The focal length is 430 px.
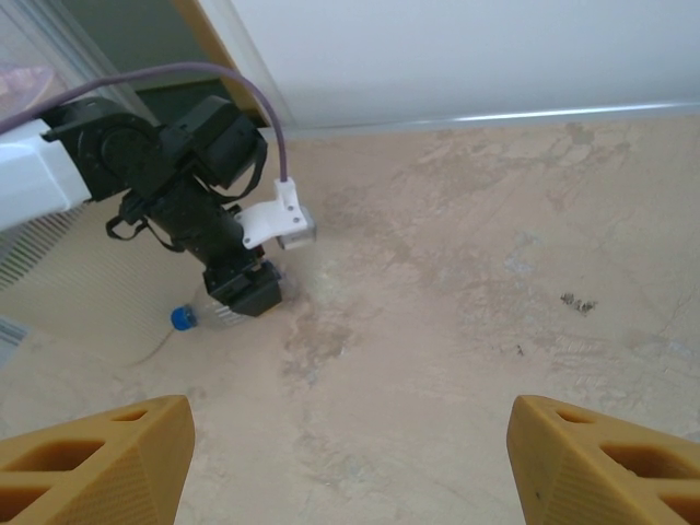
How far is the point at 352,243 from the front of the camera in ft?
1.86

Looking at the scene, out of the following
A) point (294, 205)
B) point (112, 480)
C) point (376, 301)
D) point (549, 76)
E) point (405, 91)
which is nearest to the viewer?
point (112, 480)

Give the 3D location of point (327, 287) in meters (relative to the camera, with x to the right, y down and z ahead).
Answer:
(-0.025, 0.034, 0.537)

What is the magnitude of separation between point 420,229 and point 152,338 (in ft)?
1.23

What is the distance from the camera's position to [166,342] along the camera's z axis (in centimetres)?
57.8

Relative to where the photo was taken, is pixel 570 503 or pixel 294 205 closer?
pixel 570 503

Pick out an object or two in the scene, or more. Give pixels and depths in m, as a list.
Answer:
- blue cap (184,317): 0.541 m

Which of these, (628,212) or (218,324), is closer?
(628,212)

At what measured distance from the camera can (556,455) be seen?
74 millimetres

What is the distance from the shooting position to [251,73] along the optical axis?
2.667ft

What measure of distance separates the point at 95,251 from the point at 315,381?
274 millimetres

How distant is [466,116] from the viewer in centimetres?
64.6

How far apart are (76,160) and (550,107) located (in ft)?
2.06

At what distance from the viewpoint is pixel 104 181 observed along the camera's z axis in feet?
1.07

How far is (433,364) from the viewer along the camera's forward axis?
431 mm

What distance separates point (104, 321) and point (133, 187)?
0.797 feet

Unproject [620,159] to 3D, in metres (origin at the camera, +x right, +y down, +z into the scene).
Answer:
(0.317, -0.117, 0.495)

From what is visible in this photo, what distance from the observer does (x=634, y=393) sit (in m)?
0.35
